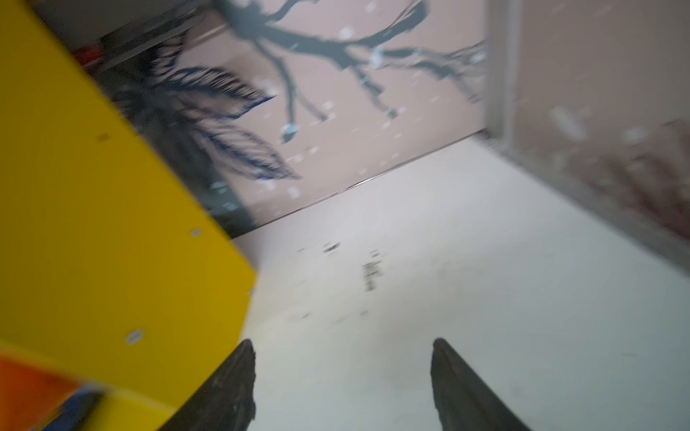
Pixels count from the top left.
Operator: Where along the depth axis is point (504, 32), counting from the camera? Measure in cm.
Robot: approximately 41.2 cm
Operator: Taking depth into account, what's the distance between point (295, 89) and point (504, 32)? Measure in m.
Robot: approximately 0.371 m
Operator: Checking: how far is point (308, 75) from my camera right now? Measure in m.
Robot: approximately 0.439 m
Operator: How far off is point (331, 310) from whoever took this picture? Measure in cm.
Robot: approximately 33.1 cm
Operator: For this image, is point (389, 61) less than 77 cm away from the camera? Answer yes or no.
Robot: yes
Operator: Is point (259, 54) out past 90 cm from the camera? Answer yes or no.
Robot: no
